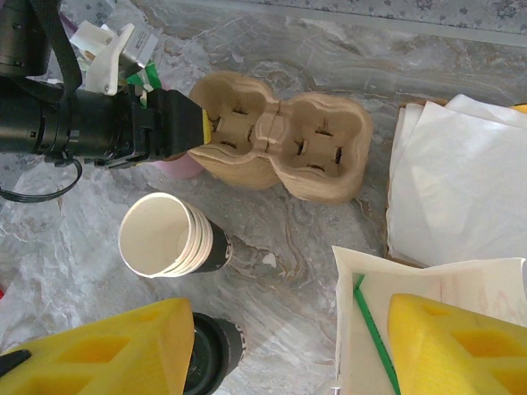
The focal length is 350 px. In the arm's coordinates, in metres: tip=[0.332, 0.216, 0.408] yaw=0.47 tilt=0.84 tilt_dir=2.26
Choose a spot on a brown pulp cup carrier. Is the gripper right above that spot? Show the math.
Brown pulp cup carrier: pixel (306, 140)
Spot straight below the gripper: (361, 314)
Error right in the picture: about -0.041 m
Error up in the picture: about 0.196 m
Picture right, in the arm's axes = (cos(yaw), sin(yaw)) = (cos(0.47), sin(0.47)) = (0.892, 0.453)
Picture up, in the arm's axes = (-sin(yaw), cos(yaw)) = (-0.453, 0.892)
Move = error right * picture right + error up * picture up = -0.041 * (0.892, 0.453) + 0.196 * (-0.453, 0.892) = (-0.125, 0.156) m
Goal = tip + move = (0.332, 0.216) + (-0.125, 0.156) = (0.207, 0.372) m
Length of the move = sqrt((-0.125)^2 + 0.156^2) = 0.200 m
Lined up (within 0.02 m)? 0.200 >= 0.02, so no
